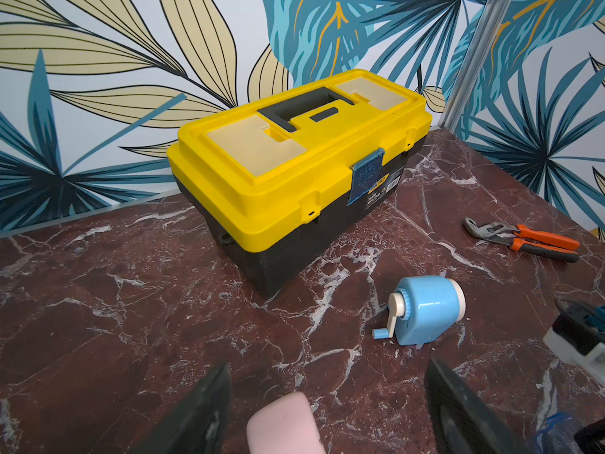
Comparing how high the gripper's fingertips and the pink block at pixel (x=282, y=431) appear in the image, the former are higher.
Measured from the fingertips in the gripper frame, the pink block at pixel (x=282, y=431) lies 0.037 m left, 0.143 m down and 0.051 m forward.
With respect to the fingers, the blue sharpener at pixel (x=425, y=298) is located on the right.
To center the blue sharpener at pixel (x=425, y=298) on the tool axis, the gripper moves 0.109 m right and 0.109 m down.
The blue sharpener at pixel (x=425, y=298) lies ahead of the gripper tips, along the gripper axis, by 0.157 m.
